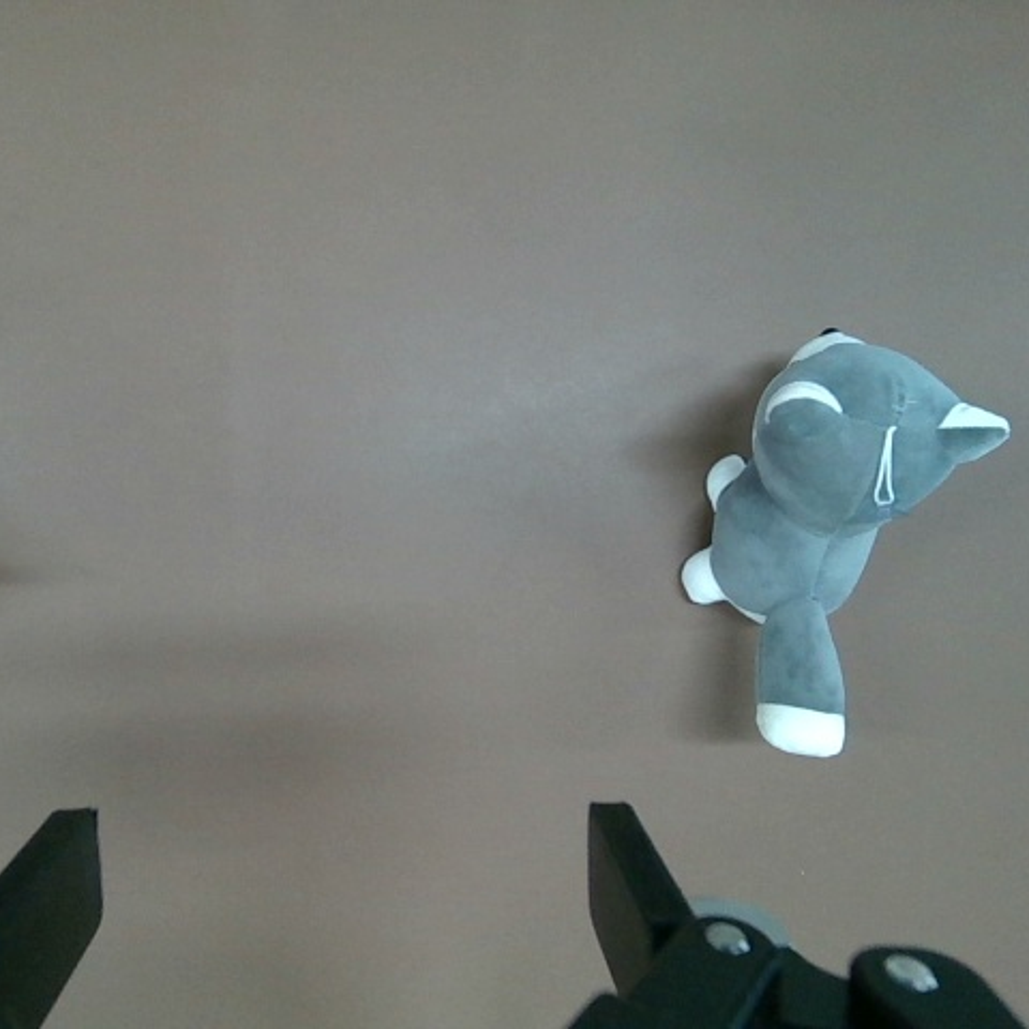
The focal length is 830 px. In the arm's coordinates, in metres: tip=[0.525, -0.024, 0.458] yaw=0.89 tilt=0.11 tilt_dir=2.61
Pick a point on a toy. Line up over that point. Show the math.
Toy: pixel (858, 434)
Spot straight below the gripper: (390, 591)
Offset right in the picture ≈ 0.274 m
Offset up in the picture ≈ 0.101 m
Picture right, in the arm's axes = (cos(yaw), sin(yaw)) = (cos(0.89), sin(0.89)) = (0.629, 0.777)
Picture up, in the arm's axes = (-sin(yaw), cos(yaw)) = (-0.777, 0.629)
Move = offset right * picture right + offset up * picture up = 0.274 * (0.629, 0.777) + 0.101 * (-0.777, 0.629) = (0.094, 0.276) m
Target = tip + move = (0.525, -0.024) + (0.094, 0.276) = (0.619, 0.252) m
Length of the move = sqrt(0.094^2 + 0.276^2) = 0.292 m
Lined up to begin with (within 0.02 m)? 0.292 >= 0.02, so no
